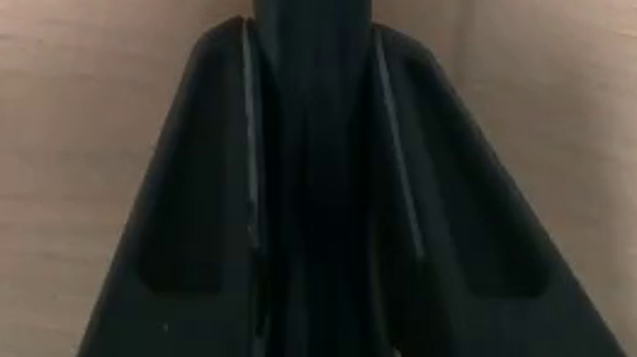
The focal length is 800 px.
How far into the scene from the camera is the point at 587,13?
5.23 inches

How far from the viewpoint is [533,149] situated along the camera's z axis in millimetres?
134

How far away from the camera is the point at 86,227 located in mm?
128

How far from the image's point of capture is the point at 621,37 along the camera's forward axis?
0.133 metres
